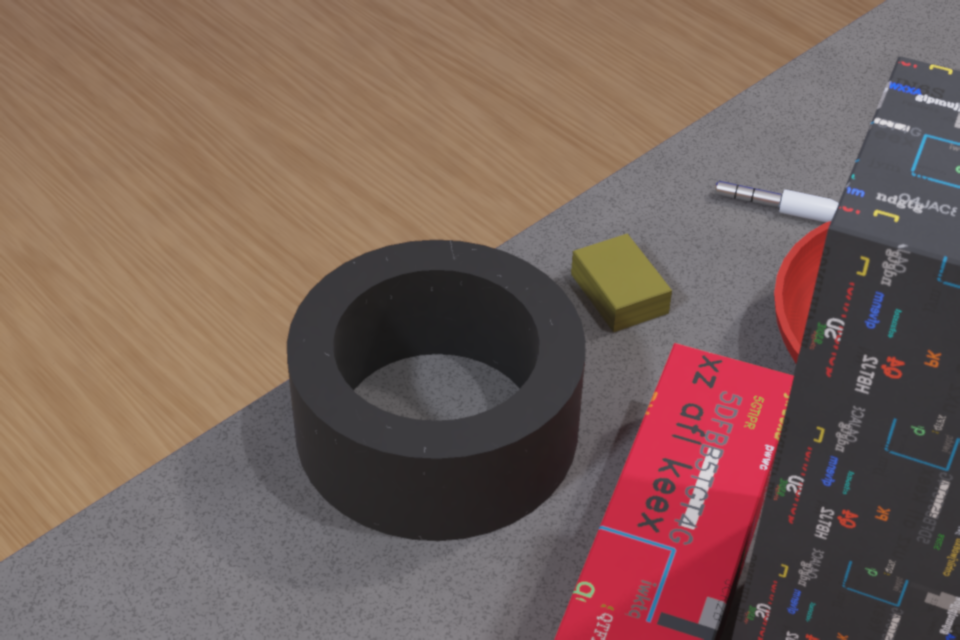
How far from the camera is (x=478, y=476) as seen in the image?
0.56 m

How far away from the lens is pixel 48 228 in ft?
6.59

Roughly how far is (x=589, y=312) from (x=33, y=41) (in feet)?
5.91

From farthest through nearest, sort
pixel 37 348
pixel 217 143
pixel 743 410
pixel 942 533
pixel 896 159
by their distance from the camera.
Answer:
pixel 217 143 → pixel 37 348 → pixel 743 410 → pixel 942 533 → pixel 896 159

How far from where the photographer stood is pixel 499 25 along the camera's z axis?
91.47 inches

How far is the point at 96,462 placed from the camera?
1.75 meters

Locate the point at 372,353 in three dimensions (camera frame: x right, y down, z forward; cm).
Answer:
(-4.3, 1.3, 63.0)

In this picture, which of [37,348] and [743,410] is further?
[37,348]

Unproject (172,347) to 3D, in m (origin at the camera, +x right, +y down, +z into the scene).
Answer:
(-0.362, 0.032, 1.869)

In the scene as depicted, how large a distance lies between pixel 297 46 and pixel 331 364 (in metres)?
1.77

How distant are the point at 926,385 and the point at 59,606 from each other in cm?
32.1

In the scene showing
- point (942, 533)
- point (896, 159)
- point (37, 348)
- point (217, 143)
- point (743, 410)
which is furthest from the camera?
point (217, 143)

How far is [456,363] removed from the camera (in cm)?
64.2

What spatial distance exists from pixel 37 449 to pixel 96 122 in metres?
0.57

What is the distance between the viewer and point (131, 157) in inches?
82.92

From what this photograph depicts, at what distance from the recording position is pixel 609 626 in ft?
1.68

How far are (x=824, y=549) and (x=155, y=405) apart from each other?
144.0 centimetres

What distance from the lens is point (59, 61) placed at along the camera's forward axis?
2.25m

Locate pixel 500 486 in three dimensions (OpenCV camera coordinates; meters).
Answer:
(0.007, 0.059, 0.567)

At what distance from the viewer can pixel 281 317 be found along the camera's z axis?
1905mm

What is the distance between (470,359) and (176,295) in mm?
1336

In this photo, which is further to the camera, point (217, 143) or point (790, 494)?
point (217, 143)
